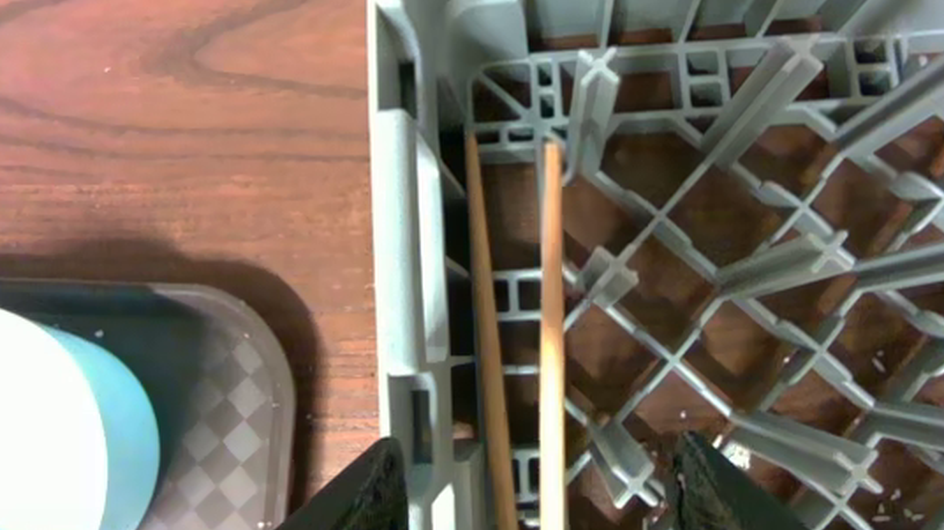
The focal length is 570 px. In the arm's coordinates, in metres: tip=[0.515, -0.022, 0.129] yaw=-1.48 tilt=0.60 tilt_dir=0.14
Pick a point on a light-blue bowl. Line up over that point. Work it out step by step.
Light-blue bowl: pixel (62, 412)
Where the gripper would land: (539, 422)
Error right in the image ≈ -0.192 m
Error up in the image ≈ 0.001 m
Image right, in the arm's axes = (cos(yaw), sin(yaw)) = (cos(-1.48), sin(-1.48)) = (0.091, -0.996)
Image up, in the arm's axes = (-sin(yaw), cos(yaw)) = (0.996, 0.091)
Move = error right × image right + error up × image up = -0.192 × (0.091, -0.996) + 0.001 × (0.996, 0.091) = (-0.016, 0.191) m
Target = tip + move = (0.515, -0.022) + (-0.016, 0.191) = (0.499, 0.169) m
Distance to move = √((-0.016)² + 0.191²) = 0.192 m
Lined up before the move (within 0.02 m)? 0.192 ≥ 0.02, so no
